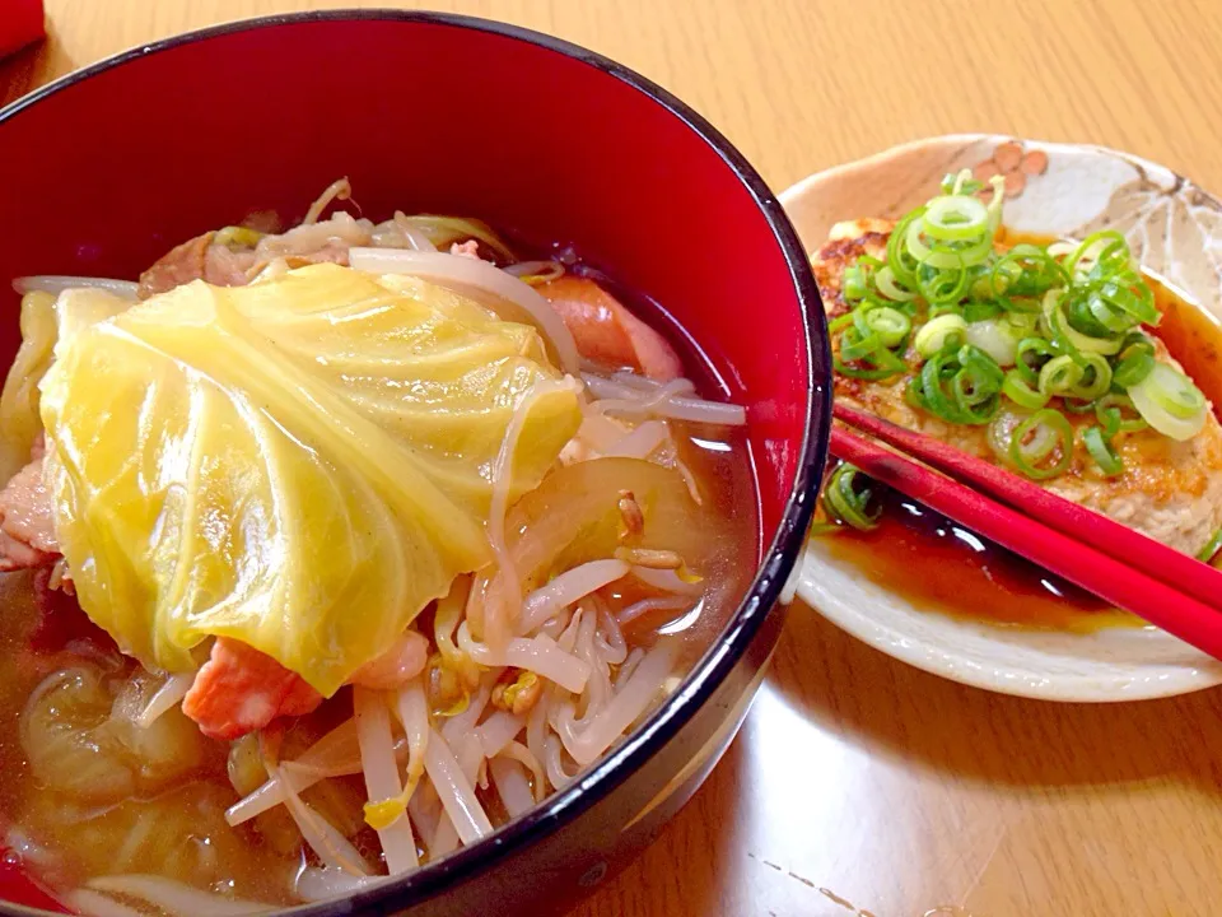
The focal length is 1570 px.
[request] Can you tell whether the boiled cabbage leaf at x=289, y=460 is broader than 130 mm?
a) Yes
b) No
[reply] b
[request] What width must the gripper clear to close on the chopped green onion at x=959, y=386?
[reply] 14 mm.
[request] For this image, determine the depth of the boiled cabbage leaf at x=289, y=460.
a) 327 mm
b) 190 mm
c) 561 mm
[reply] b
[request] camera to the chopped green onion at x=959, y=386 distance pls
a) 141 mm
b) 283 mm
c) 71 mm
d) 35 mm
[reply] b
